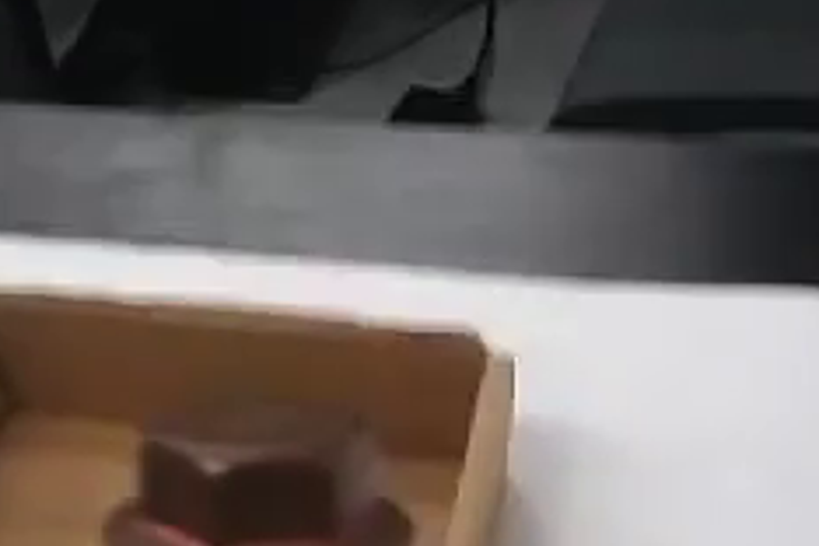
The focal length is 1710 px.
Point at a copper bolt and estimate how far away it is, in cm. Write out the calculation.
Position in the image: (260, 498)
Opposite edges: (138, 500), (386, 500)
Apparent size = 386 - 138 = 248 px
Actual size ≈ 1.6 cm
Depth = focal length × actual size / apparent size = 1710 × 1.6 / 248 = 11.0 cm
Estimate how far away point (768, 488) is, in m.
0.423
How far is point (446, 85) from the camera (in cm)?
173.9
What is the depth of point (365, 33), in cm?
182.2
